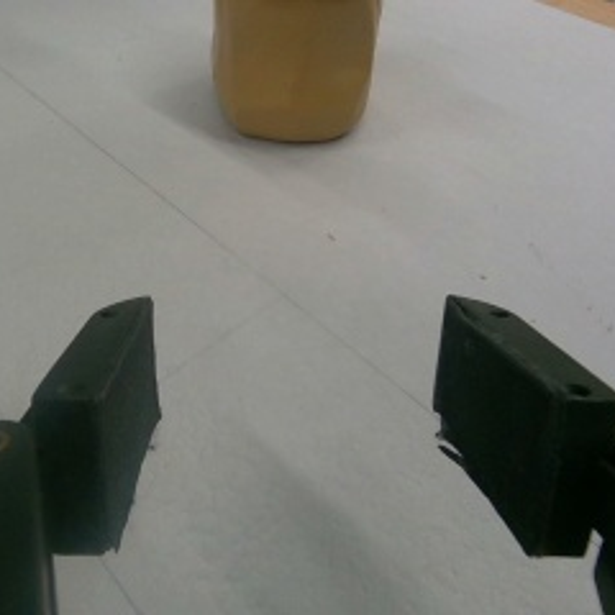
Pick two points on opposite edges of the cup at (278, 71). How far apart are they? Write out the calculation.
Actual size ≈ 6.5 cm
Edges: (213, 71), (370, 71)
Size in pixels = 370 - 213 = 157 px
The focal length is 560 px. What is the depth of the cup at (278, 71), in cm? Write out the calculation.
Depth = focal length * actual size / size in pixels = 560 * 6.5 / 157 = 23.2 cm
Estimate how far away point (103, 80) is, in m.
0.279
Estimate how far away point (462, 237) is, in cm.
21.2
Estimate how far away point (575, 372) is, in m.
0.074
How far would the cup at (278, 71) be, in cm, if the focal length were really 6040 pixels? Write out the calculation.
Depth = focal length * actual size / size in pixels = 6040 * 6.5 / 157 = 250.1 cm
